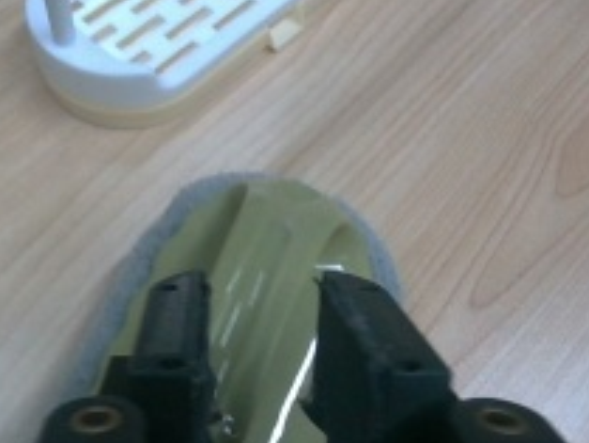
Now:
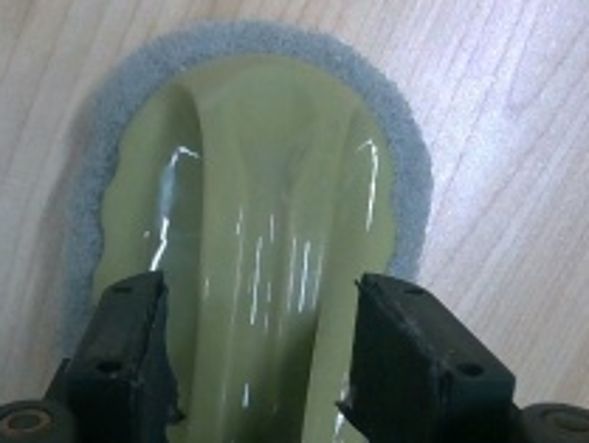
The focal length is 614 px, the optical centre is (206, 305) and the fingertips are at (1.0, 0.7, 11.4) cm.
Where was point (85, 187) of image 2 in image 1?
[150, 241]
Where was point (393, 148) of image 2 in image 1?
[374, 265]
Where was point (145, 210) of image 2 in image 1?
[185, 259]
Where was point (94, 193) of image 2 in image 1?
[154, 246]
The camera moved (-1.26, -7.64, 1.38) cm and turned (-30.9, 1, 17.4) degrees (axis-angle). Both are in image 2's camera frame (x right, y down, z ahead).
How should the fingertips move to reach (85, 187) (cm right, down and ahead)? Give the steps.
Match in image 1: (150, 241)
Lens distortion: small
Corrected for the turn = (150, 241) rotated by (30.9, -1, -17.4) degrees = (46, -120)
Disparity in y = -120 - 187 = -307 px
Pixels from centre = -120 - 305 = -425 px
Depth = (focal length * move down - pixels from centre * move ahead) / disparity = (614 * (-7.64) - (-425) * 1.38) / (-307) = (-4690.96 - (-586.5)) / (-307) = -4104.46 / (-307) = 13.4 cm
Right of the camera = (x - centre x) * depth / focal length = (85 - 206) * 13.4 / 614 = -2.6 cm
Down from the camera = (y - centre y) * depth / focal length = (187 - 305) * 13.4 / 614 = -2.6 cm
From the fingertips = (right, down, depth) - fingertips = (-2.6, -2.6, 13.4) - (1.0, 0.7, 11.4) = (-3.6, -3.3, 2.0) cm
Would closing now pinch that exact spot? no
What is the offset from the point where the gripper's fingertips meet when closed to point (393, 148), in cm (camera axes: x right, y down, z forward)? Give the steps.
Match in image 1: (374, 265)
Lens distortion: small
Corrected for the turn = (374, 265) rotated by (30.9, -1, -17.4) degrees = (318, -177)
Disparity in y = -177 - 148 = -325 px
Pixels from centre = -177 - 305 = -482 px
Depth = (focal length * move down - pixels from centre * move ahead) / disparity = (614 * (-7.64) - (-482) * 1.38) / (-325) = (-4690.96 - (-665.16)) / (-325) = -4025.8 / (-325) = 12.4 cm
Right of the camera = (x - centre x) * depth / focal length = (393 - 206) * 12.4 / 614 = 3.8 cm
Down from the camera = (y - centre y) * depth / focal length = (148 - 305) * 12.4 / 614 = -3.2 cm
From the fingertips = (right, down, depth) - fingertips = (3.8, -3.2, 12.4) - (1.0, 0.7, 11.4) = (2.8, -3.9, 1.0) cm
Would closing now pinch that exact spot? no
